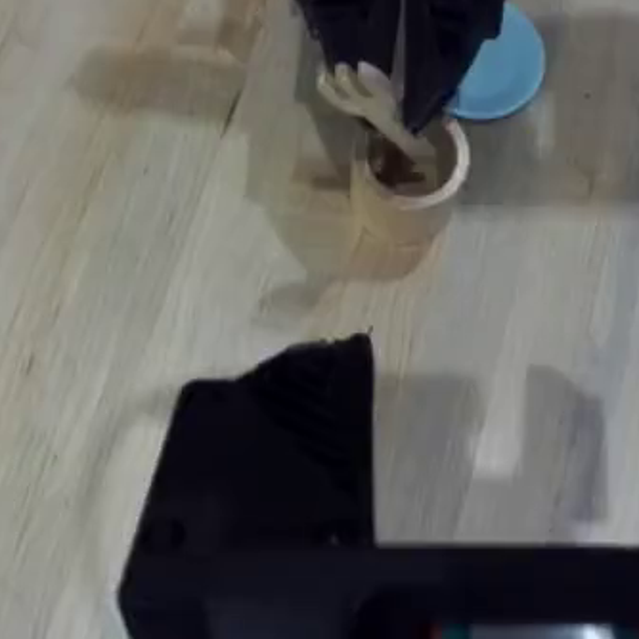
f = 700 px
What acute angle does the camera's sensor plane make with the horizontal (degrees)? 11°
